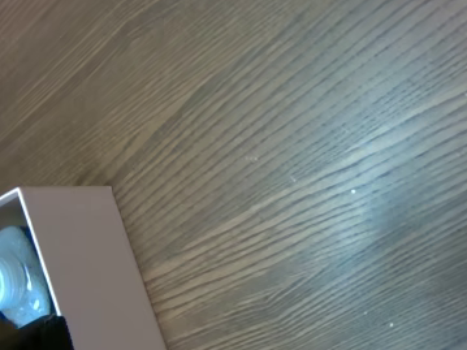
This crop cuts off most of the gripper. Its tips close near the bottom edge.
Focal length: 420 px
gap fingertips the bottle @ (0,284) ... 28.4 centimeters
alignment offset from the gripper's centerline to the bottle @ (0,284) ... 19.2 centimeters left / 11.9 centimeters down
